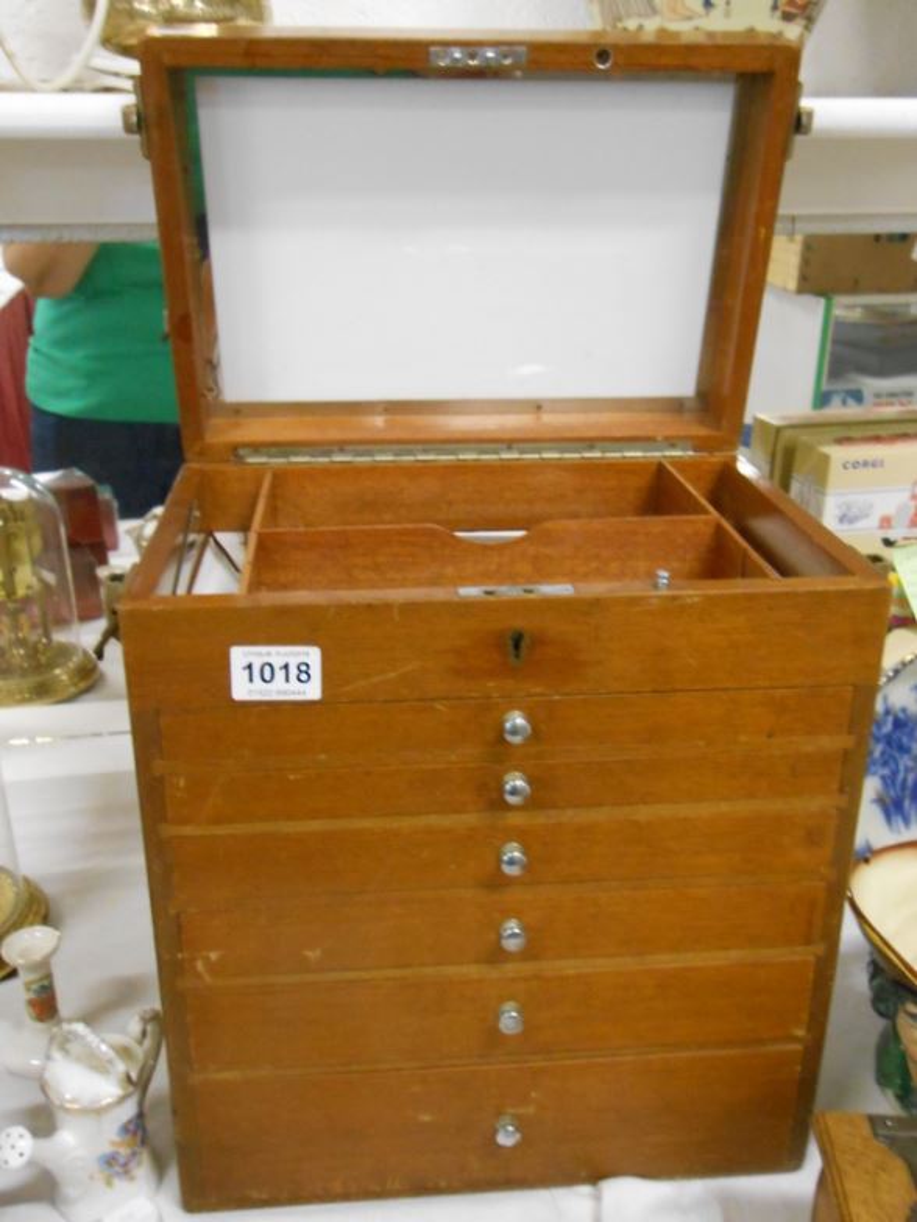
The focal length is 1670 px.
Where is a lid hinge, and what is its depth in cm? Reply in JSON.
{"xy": [462, 454], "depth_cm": 92.0}
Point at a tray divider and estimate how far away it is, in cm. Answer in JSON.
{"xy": [485, 561], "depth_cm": 86.4}
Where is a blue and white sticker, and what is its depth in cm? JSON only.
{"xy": [275, 672], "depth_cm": 71.8}
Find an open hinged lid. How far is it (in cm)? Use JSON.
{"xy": [465, 236], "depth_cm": 91.3}
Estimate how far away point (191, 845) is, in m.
0.748
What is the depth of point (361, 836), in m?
0.754
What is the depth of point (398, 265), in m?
0.917
